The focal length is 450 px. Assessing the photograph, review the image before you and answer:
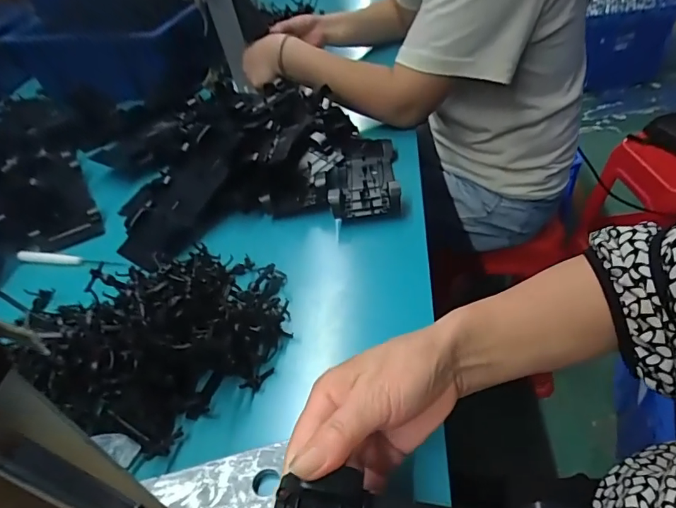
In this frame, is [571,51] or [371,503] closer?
[371,503]

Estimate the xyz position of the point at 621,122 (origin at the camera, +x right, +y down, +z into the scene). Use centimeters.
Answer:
(134.7, -61.4, 210.5)

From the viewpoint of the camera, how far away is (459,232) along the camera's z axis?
2.633 ft

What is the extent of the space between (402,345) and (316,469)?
8.5 centimetres

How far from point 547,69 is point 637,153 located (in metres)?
0.593

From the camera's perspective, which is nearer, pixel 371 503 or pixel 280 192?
pixel 371 503

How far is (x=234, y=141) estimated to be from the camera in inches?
21.56

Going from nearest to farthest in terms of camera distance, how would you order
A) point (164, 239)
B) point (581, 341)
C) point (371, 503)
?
1. point (371, 503)
2. point (581, 341)
3. point (164, 239)

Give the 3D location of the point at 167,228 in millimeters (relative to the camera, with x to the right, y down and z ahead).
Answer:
(-191, -26, 535)

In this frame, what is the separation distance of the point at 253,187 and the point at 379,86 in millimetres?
251

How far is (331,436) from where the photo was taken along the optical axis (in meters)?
0.218

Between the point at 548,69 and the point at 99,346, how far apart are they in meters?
0.649

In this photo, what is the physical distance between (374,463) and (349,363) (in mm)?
68

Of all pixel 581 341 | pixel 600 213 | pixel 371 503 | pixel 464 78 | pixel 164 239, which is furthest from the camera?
pixel 600 213

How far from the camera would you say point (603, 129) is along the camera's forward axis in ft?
6.728

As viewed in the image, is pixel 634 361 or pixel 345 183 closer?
pixel 634 361

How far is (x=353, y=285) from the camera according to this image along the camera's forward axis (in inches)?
17.90

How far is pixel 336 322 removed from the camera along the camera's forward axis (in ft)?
1.346

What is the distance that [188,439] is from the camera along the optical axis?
13.22 inches

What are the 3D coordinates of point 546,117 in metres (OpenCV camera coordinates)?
(0.316, -0.201, 0.680)

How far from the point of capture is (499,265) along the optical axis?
87.6cm

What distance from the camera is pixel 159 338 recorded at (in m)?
0.327

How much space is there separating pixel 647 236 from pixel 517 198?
1.508 ft
